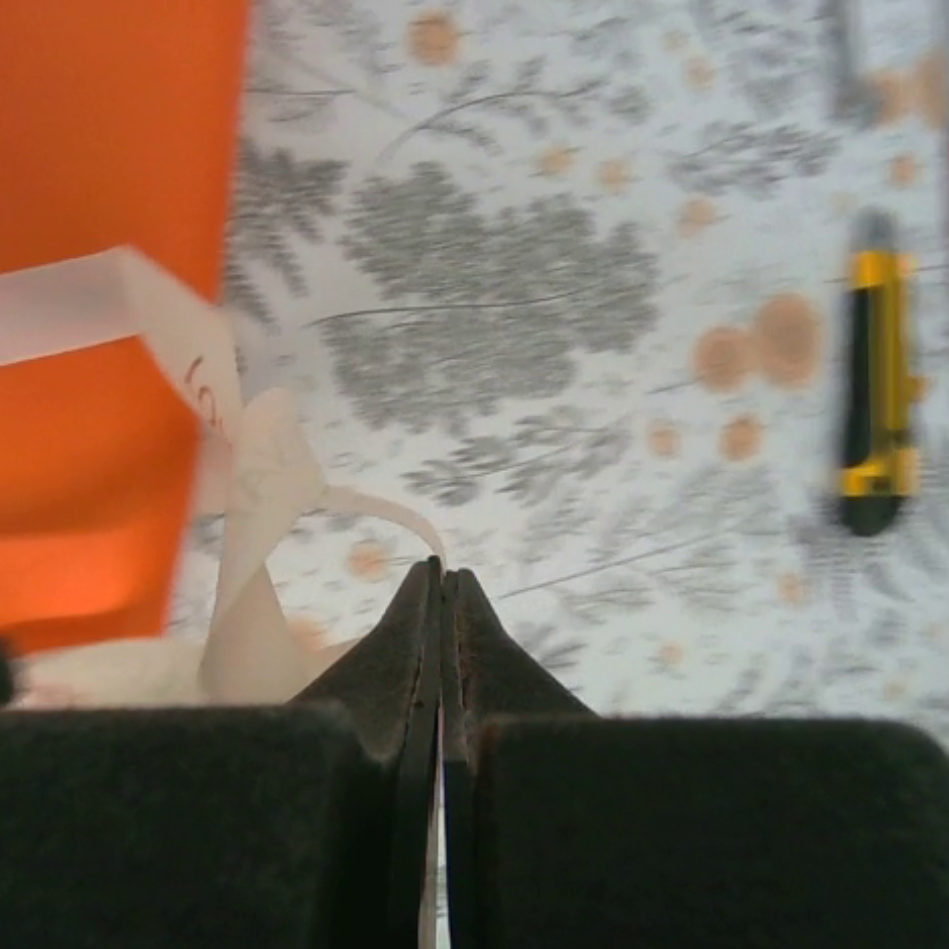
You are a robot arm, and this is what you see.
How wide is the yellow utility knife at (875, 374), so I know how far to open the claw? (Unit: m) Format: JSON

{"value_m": 0.037}

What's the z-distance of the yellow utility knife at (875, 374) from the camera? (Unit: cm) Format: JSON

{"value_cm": 39.0}

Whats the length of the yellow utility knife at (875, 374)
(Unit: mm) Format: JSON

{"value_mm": 164}

